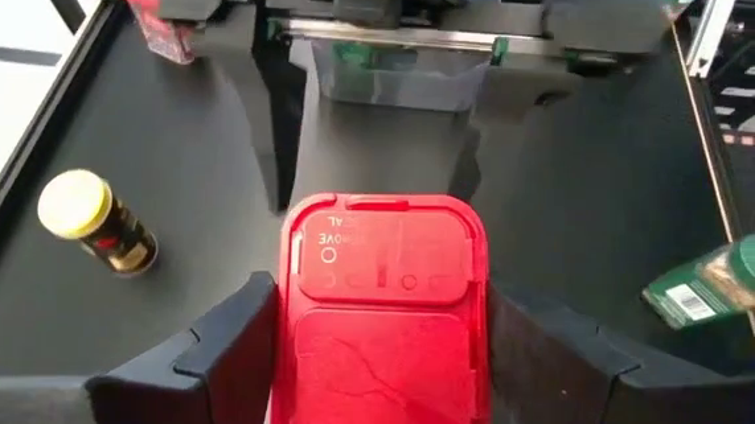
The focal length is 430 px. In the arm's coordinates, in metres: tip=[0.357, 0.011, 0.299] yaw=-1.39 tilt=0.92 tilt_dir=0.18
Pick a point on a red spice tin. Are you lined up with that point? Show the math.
Red spice tin: at (388, 313)
Spot straight below the gripper: (375, 297)
Offset right in the picture ≈ 0.002 m
Offset up in the picture ≈ -0.007 m
Picture right, in the arm's axes = (cos(yaw), sin(yaw)) = (cos(-1.39), sin(-1.39)) = (0.180, -0.984)
Picture up, in the arm's axes = (-sin(yaw), cos(yaw)) = (0.984, 0.180)
Move = offset right × picture right + offset up × picture up = 0.002 × (0.180, -0.984) + (-0.007) × (0.984, 0.180) = (-0.007, -0.003) m
New position = tip + move = (0.357, 0.011) + (-0.007, -0.003) = (0.350, 0.008) m
Length of the move = √((-0.007)² + (-0.003)²) = 0.008 m
Lined up (within 0.02 m)? 0.008 < 0.02, so yes
